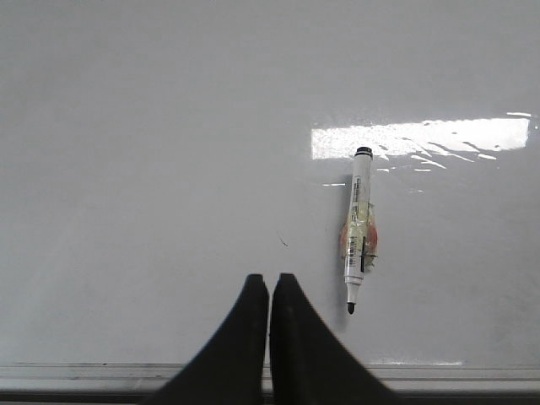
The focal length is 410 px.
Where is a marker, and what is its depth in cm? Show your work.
Position in the image: (359, 207)
Edge pixels: (351, 313), (362, 146)
Span in the image = √((362 - 351)² + (313 - 146)²) = 167 px
Actual span ≈ 13.9 cm
Depth = focal length × actual span / span in the image = 410 × 13.9 / 167 = 34.1 cm
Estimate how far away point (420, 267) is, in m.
0.34
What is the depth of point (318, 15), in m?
0.47
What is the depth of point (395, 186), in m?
0.37
